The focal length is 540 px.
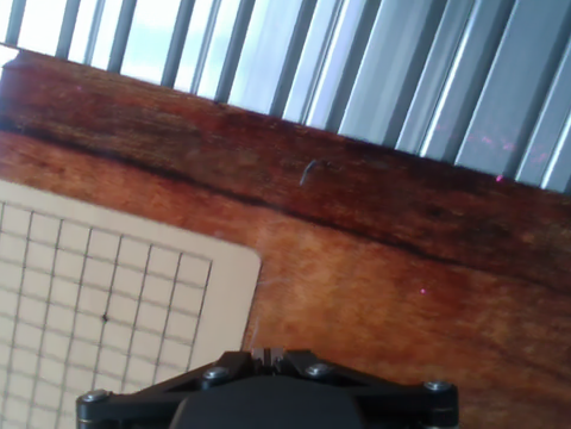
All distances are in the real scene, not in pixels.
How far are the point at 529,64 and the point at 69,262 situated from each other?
0.351 metres

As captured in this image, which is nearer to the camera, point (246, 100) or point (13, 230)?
point (246, 100)

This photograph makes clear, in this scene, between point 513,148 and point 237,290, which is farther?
point 237,290

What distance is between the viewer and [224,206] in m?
0.386

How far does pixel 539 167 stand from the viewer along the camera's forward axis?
1.160 feet

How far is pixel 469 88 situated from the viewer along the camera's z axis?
35.1 cm

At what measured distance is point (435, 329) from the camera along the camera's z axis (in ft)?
1.251

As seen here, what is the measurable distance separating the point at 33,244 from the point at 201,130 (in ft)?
0.523

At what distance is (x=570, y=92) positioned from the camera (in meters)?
0.344

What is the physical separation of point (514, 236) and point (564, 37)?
0.129 meters

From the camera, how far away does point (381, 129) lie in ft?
1.189

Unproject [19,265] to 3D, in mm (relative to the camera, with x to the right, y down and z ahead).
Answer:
(-205, 39, 414)

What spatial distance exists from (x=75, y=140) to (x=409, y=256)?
0.255 metres

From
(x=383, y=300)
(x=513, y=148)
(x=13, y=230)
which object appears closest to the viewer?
(x=513, y=148)

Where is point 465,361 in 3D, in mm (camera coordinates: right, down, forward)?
(127, 103, 382)

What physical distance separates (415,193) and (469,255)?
5.6cm

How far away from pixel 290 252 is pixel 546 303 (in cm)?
17.6

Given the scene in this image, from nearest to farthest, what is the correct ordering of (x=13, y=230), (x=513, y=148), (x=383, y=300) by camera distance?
(x=513, y=148), (x=383, y=300), (x=13, y=230)

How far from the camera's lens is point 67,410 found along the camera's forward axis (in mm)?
431

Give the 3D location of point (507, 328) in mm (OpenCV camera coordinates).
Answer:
(153, 78, 374)

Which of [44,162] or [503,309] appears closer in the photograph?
[503,309]

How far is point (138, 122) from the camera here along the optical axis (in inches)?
15.08

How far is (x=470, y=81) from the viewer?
35.0 centimetres
